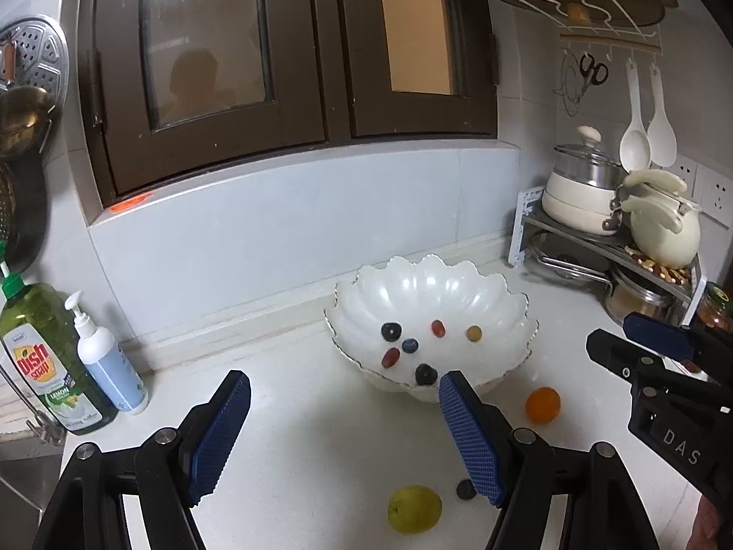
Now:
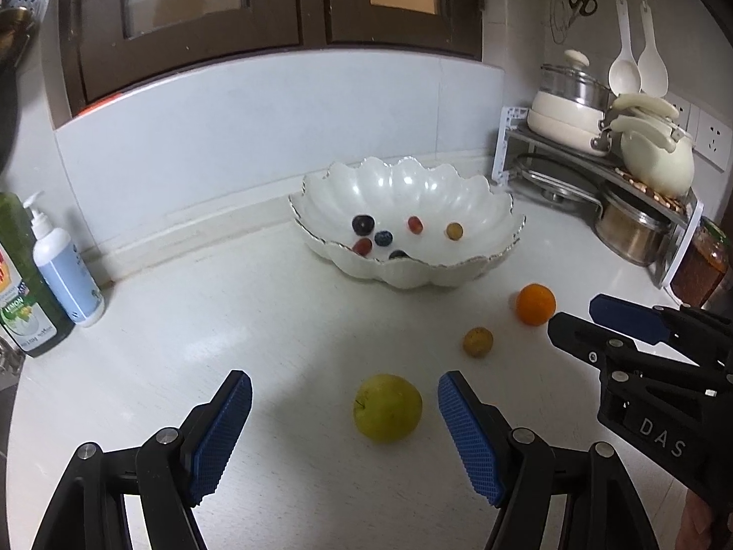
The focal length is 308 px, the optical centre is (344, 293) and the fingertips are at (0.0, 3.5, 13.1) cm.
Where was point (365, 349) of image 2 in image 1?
[395, 455]
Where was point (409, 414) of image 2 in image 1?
[432, 514]
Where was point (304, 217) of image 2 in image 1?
[338, 329]
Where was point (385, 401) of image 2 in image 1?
[414, 507]
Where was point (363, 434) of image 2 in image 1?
[396, 529]
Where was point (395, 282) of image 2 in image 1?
[421, 397]
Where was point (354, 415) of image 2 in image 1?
[388, 515]
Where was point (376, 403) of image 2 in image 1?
[406, 508]
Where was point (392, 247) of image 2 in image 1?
[418, 355]
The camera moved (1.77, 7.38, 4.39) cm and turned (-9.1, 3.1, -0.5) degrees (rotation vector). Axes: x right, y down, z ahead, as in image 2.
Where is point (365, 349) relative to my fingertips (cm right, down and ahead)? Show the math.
Match in image 1: (395, 455)
Lens distortion: too large to triangulate
Estimated depth ~ 27.3 cm
Right of the camera = (x - centre x) * depth / focal length = (365 - 344) * 27.3 / 308 = 1.9 cm
Down from the camera = (y - centre y) * depth / focal length = (349 - 293) * 27.3 / 308 = 5.0 cm
Offset = (right, down, depth) - fingertips = (1.9, 5.0, 27.3) - (0.0, 3.5, 13.1) = (1.9, 1.5, 14.2) cm
Between the fingers? no
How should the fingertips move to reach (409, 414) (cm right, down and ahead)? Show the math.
Match in image 1: (432, 514)
Lens distortion: too large to triangulate
Estimated depth ~ 18.7 cm
Right of the camera ~ 4.3 cm
Down from the camera ~ 8.0 cm
Offset = (right, down, depth) - fingertips = (4.3, 8.0, 18.7) - (0.0, 3.5, 13.1) = (4.3, 4.5, 5.6) cm
Between the fingers? no
